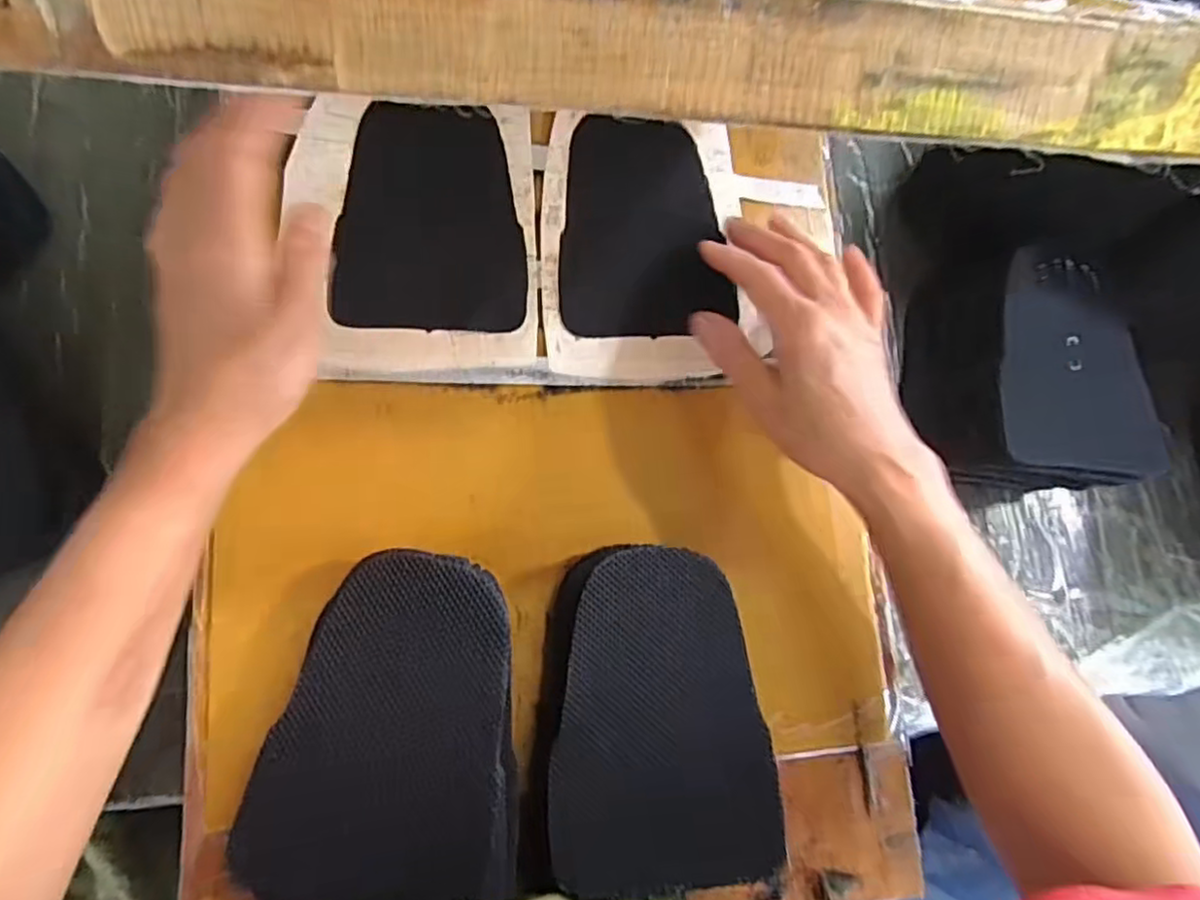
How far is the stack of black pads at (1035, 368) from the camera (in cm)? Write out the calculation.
Edges: (900, 395), (1152, 397)
Physical size ≈ 16.3 cm
Apparent size = √((1152 − 900)² + (397 − 395)²) = 252 px
Focal length ≈ 670 px
Distance from the camera = focal length × physical size ÷ apparent size = 670 × 16.3 ÷ 252 = 43.3 cm
